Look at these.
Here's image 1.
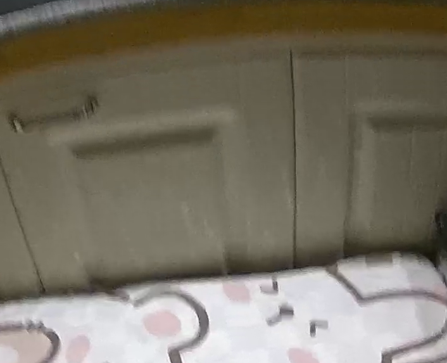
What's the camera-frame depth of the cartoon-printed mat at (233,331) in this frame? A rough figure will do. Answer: 515 millimeters
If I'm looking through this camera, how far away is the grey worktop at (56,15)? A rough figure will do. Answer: 419 millimeters
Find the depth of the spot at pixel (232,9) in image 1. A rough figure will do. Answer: 444 millimeters
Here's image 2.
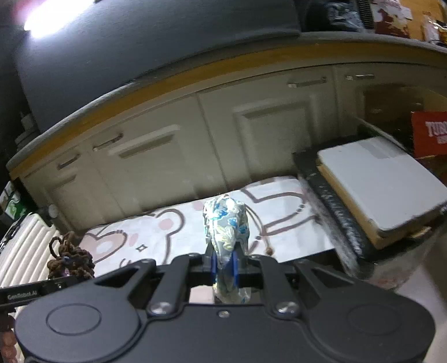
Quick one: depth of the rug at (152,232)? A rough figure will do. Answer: 538 millimeters
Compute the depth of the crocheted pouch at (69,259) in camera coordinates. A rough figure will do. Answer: 195 millimeters
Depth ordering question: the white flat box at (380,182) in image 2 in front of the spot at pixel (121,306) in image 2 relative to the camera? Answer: no
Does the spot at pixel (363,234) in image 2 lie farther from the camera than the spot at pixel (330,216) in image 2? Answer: no
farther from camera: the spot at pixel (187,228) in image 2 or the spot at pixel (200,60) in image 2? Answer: the spot at pixel (187,228) in image 2
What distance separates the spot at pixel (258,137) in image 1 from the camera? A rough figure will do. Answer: 540 millimeters
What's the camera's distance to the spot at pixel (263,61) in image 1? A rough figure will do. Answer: 500 millimeters
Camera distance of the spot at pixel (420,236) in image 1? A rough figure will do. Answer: 619 millimeters
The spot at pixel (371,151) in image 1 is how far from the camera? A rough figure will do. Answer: 558 millimeters
